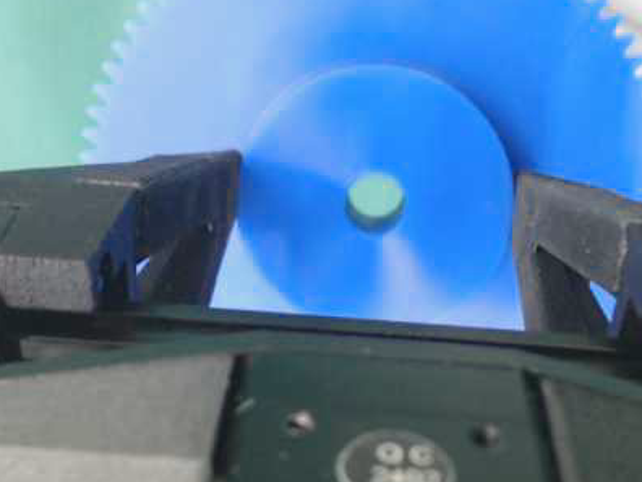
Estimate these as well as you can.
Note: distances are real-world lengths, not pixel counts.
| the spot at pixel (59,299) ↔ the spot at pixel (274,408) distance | 0.037 metres |
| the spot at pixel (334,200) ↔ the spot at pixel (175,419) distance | 0.093 metres |
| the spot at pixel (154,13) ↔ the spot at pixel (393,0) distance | 0.040 metres |
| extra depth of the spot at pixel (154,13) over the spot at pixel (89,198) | 0.052 metres |
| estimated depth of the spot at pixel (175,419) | 0.090 metres |
